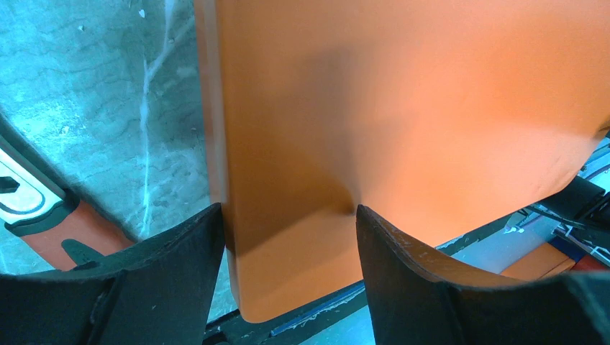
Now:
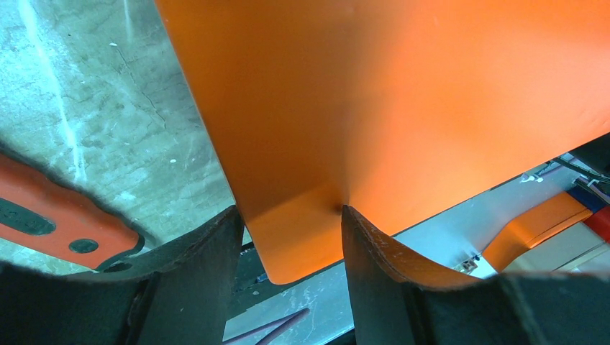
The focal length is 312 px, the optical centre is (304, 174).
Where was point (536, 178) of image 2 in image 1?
[517, 229]
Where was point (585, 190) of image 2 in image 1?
[565, 240]
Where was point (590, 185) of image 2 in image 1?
[567, 235]
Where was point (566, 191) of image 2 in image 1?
[548, 242]
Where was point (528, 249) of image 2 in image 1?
hidden
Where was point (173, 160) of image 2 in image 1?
hidden
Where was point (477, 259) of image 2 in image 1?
hidden
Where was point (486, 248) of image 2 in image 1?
hidden
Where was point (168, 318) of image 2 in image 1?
on the gripper
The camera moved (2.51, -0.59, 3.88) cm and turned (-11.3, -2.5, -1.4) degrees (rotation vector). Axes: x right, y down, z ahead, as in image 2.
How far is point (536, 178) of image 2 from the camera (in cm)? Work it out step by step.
Match in image 1: (517, 229)
Lens distortion: small
Without the rotation = (517, 229) rotated by (11.3, 2.5, 1.4) degrees = (533, 173)
Shift in y = 173 - 178 = -5 px, too small to triangulate
Depth ≈ 50.2 cm
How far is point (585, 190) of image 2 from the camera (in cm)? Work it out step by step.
Match in image 1: (565, 240)
Lens distortion: small
Without the rotation = (565, 240) rotated by (11.3, 2.5, 1.4) degrees = (581, 185)
Shift in y = 185 - 190 = -5 px, too small to triangulate
Depth ≈ 68.5 cm
